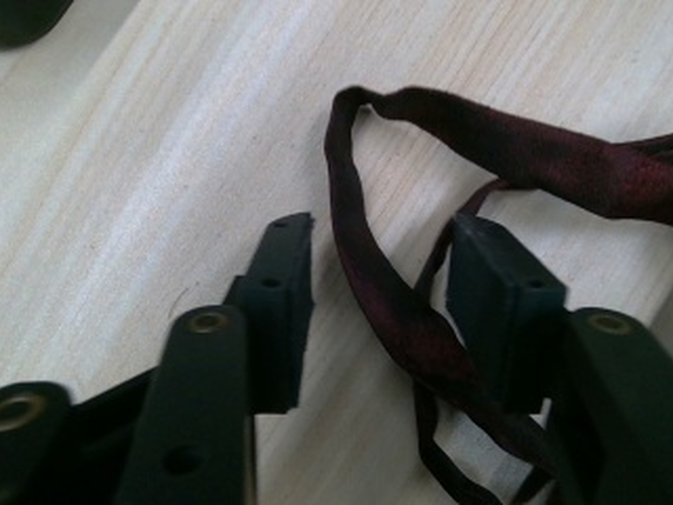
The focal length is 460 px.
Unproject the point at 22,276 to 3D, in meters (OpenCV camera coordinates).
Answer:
(-0.080, 0.006, 0.119)

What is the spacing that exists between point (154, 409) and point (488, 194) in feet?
0.30

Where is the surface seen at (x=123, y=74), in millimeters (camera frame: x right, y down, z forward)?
(-56, -46, 120)

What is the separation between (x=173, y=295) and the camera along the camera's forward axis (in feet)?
0.39

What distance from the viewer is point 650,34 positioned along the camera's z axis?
0.386ft

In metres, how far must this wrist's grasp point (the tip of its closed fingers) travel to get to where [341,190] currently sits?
0.02

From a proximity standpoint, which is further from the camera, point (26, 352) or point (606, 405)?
point (26, 352)

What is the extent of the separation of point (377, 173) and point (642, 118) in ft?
0.23

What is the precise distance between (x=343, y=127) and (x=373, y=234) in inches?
1.11

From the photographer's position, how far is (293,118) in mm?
119

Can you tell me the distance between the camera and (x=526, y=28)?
4.66 inches

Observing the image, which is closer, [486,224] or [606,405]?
[606,405]

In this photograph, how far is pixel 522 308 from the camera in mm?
71

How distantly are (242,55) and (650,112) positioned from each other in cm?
10.8

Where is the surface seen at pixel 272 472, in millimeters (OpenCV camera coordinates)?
(-16, 56, 115)

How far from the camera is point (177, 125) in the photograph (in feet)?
0.39

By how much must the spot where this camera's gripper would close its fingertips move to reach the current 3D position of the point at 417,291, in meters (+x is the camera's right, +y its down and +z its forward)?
(0.007, 0.008, 0.002)

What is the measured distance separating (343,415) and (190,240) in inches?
2.33

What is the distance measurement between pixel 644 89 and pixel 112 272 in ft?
0.48

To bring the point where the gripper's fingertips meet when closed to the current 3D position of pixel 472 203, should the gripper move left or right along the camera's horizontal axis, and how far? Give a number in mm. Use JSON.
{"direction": "right", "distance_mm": 21}

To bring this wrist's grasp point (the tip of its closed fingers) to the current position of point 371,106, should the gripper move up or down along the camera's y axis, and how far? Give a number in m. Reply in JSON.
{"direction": "up", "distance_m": 0.040}

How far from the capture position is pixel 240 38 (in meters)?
0.12

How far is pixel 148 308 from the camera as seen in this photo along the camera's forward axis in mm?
118

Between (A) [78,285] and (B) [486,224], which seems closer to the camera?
(B) [486,224]

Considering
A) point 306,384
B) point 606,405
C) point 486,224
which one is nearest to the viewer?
point 606,405

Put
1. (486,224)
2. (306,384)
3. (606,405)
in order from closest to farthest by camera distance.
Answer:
(606,405)
(486,224)
(306,384)

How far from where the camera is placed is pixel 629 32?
0.12m
